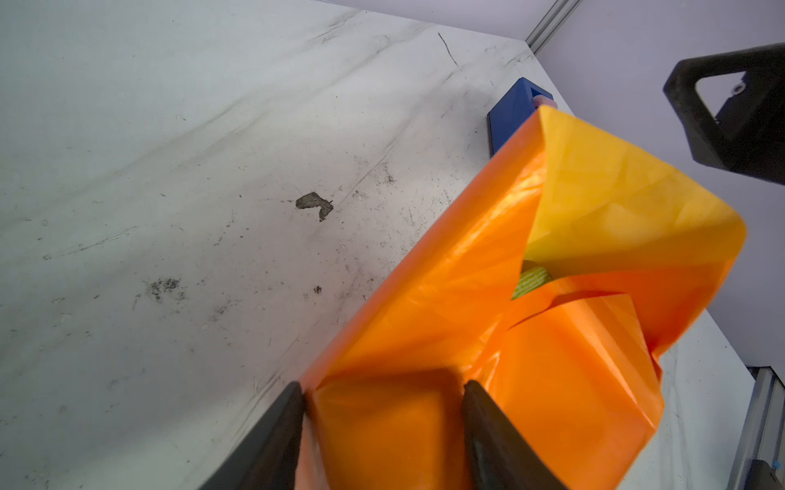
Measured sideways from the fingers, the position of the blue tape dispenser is 6.7 inches to the right.
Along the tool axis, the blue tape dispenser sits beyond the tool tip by 13.7 inches.
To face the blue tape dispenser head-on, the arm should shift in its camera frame up.
